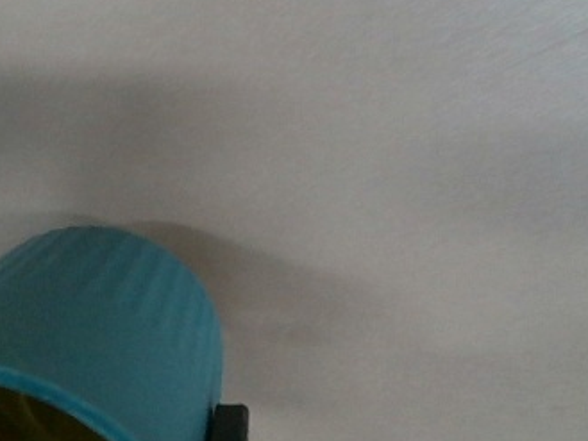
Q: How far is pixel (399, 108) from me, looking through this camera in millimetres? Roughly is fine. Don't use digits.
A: two hundred seven millimetres
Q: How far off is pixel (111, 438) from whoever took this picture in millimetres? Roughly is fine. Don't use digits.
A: one hundred twelve millimetres
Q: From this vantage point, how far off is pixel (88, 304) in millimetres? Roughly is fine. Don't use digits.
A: one hundred forty-three millimetres
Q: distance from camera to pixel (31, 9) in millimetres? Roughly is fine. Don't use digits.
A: one hundred ninety-nine millimetres
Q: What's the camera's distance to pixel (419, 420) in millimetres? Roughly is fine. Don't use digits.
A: two hundred thirty-one millimetres
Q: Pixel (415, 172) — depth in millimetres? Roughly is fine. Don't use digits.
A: two hundred eleven millimetres
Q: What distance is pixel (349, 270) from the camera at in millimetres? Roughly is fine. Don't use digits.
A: two hundred nineteen millimetres
